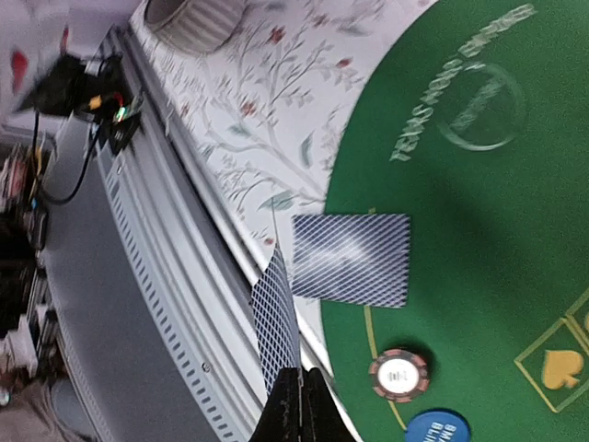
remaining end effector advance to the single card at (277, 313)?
1.1 in.

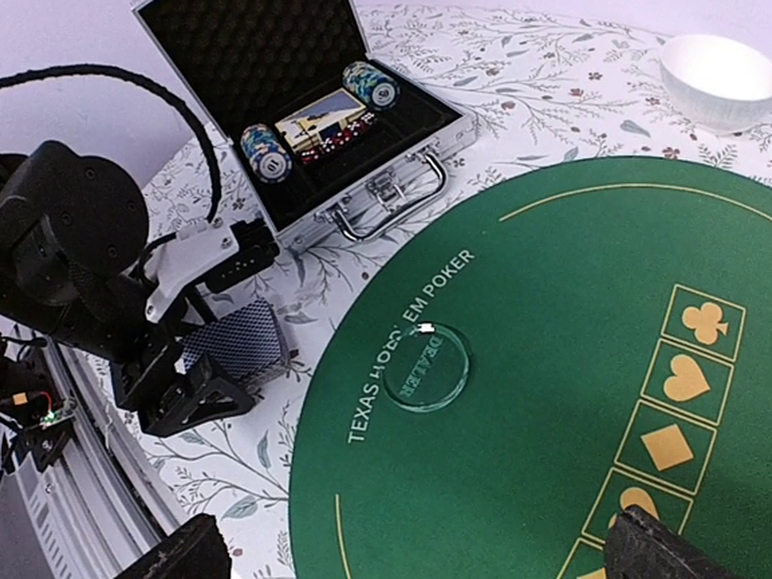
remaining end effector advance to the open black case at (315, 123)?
17.0 in.

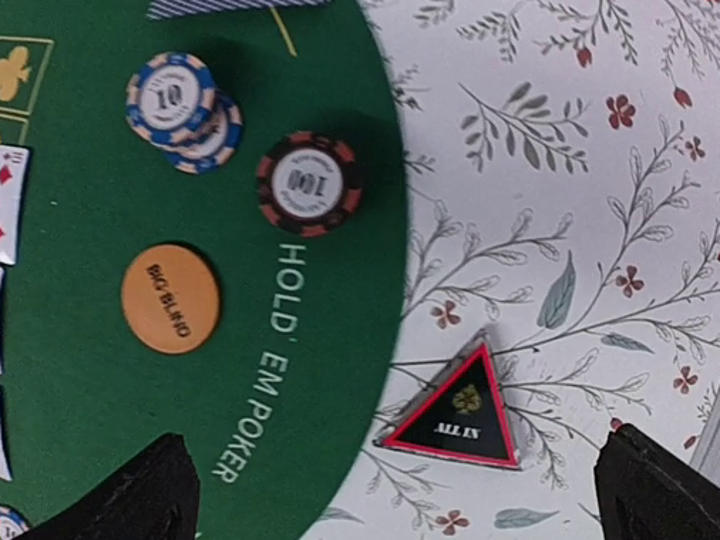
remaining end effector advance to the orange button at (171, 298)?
4.0 in.

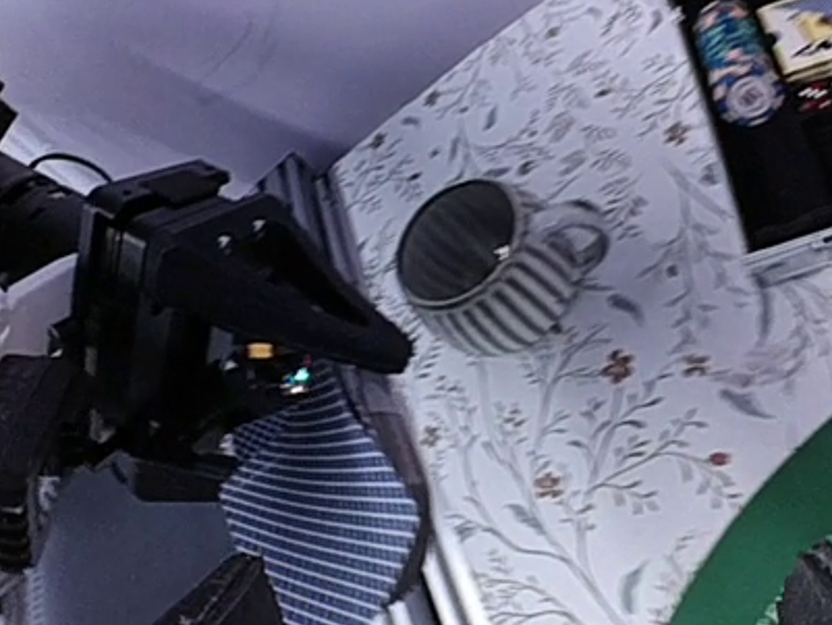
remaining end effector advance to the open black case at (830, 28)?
13.8 in.

